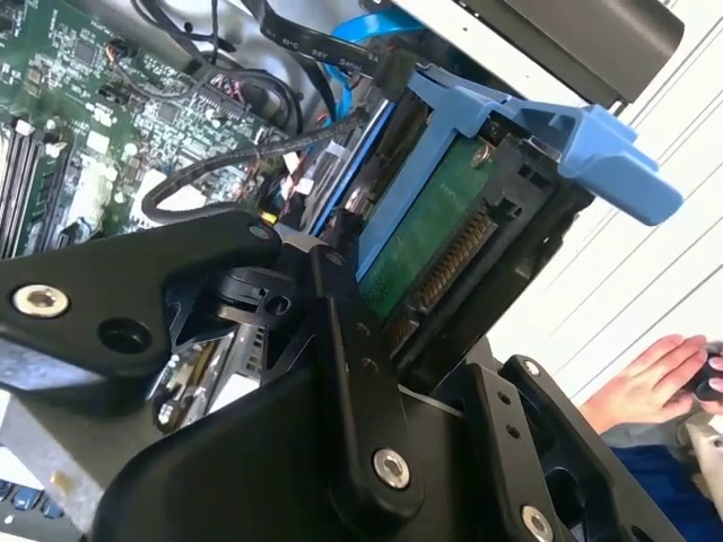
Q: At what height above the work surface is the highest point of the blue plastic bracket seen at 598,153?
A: 10.1in
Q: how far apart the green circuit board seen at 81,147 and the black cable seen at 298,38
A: 9.8in
